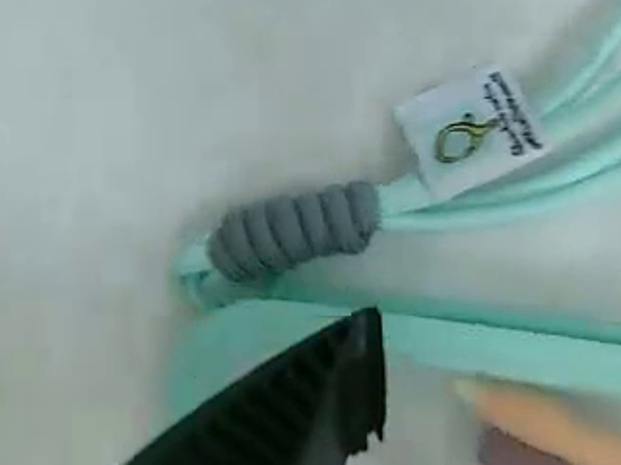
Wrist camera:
> does the surface at (534, 243) exceed 5 inches in distance from the camera
yes
> Give me the depth of the surface at (468, 425).
8.4 inches
> Estimate the distance between the camera and the surface at (412, 367).
8.5 inches
> What's the distance from my viewpoint to the surface at (82, 130)?
9.5 inches
